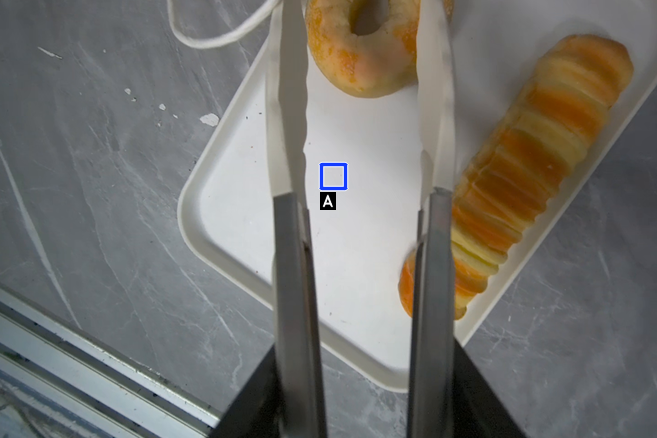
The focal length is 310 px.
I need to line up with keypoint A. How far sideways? 0.8 in left
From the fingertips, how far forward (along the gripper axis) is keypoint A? 5.2 in
